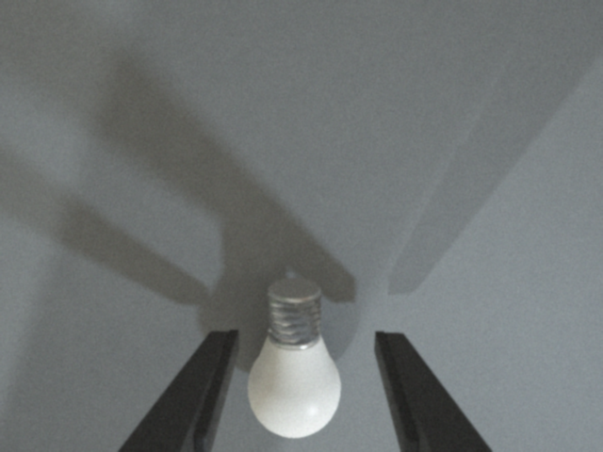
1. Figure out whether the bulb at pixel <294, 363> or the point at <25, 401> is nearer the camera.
the bulb at pixel <294, 363>
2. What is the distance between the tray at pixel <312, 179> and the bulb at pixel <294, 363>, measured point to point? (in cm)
4.8 cm
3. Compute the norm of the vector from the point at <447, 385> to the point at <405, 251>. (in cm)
4.7 cm
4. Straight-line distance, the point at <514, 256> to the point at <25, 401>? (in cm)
15.4 cm
